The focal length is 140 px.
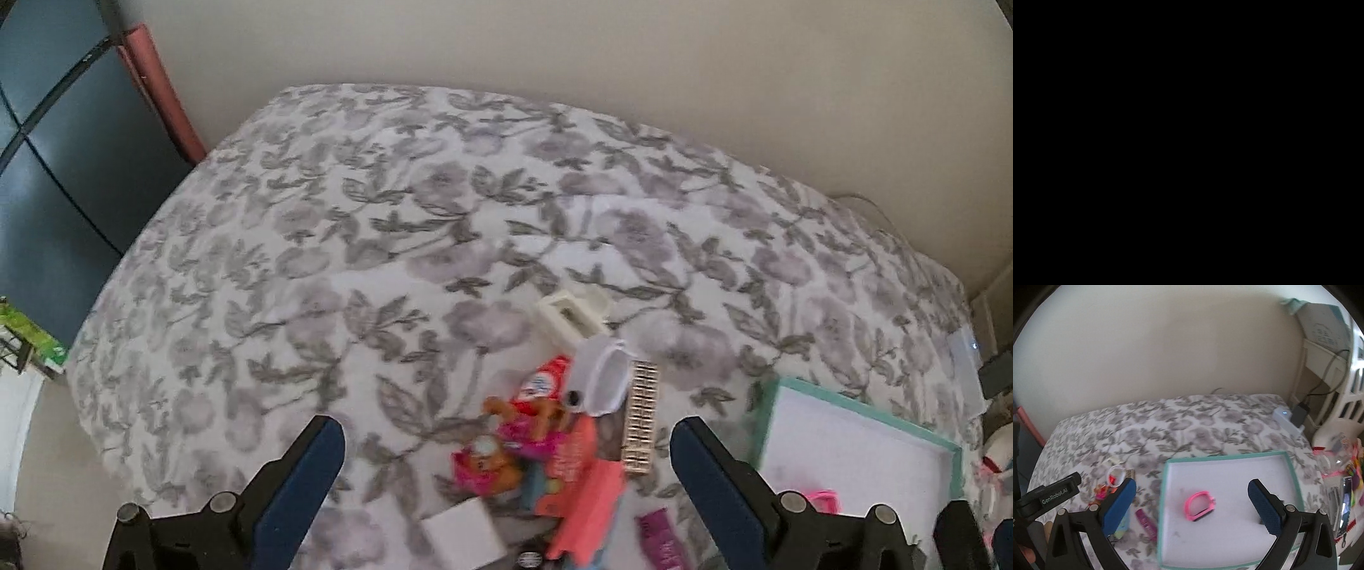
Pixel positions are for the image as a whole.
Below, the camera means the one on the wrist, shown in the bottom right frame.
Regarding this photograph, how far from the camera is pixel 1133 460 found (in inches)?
13.14

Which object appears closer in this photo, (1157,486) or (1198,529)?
(1198,529)

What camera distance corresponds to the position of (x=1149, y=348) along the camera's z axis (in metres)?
0.387

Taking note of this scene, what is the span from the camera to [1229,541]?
197 millimetres

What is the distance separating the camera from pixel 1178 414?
0.440 m

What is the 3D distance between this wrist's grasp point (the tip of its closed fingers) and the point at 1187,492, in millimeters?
165

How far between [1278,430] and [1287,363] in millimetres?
311

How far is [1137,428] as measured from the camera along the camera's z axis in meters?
0.421

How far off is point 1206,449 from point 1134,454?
0.193 m

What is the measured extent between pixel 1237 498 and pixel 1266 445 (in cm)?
17.1

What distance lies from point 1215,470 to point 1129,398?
48.2 centimetres

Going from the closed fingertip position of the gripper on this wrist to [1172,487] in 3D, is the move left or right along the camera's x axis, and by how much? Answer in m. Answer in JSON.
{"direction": "left", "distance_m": 0.042}

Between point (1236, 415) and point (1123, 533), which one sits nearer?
point (1123, 533)

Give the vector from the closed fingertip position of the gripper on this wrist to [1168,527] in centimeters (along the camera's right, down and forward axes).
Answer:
(-4.7, 14.1, 9.9)

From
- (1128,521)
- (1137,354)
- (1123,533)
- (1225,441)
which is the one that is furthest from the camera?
(1137,354)

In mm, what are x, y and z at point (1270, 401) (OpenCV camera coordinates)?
(308, -146, 443)

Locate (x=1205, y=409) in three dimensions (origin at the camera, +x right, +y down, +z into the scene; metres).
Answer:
(0.048, -0.103, 0.445)

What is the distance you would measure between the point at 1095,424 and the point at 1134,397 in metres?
0.215

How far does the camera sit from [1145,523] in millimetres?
235

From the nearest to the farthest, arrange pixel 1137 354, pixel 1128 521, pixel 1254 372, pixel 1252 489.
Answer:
pixel 1252 489, pixel 1128 521, pixel 1137 354, pixel 1254 372

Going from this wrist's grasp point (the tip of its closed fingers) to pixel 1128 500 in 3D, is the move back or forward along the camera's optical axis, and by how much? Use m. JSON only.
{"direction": "back", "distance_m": 0.042}

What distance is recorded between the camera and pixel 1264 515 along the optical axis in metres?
0.072

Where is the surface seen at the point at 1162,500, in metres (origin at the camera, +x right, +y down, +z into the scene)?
(-0.055, 0.121, 0.244)

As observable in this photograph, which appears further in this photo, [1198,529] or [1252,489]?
[1198,529]

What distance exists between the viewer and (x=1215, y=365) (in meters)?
0.439

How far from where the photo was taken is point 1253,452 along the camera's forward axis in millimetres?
321

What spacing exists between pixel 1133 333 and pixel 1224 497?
57.4cm
